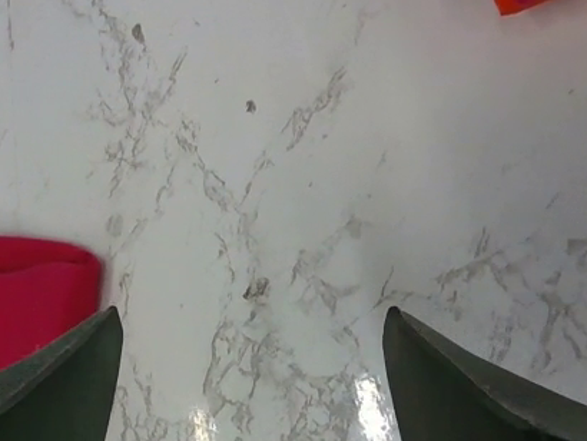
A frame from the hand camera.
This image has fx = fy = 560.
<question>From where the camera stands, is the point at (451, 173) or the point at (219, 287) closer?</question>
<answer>The point at (451, 173).</answer>
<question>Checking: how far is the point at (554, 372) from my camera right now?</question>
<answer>7.0 inches.</answer>
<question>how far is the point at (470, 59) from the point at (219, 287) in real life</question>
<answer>5.4 inches.</answer>
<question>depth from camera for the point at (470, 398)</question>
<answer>3.6 inches.</answer>
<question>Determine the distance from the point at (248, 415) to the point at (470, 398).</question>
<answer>6.1 inches.</answer>
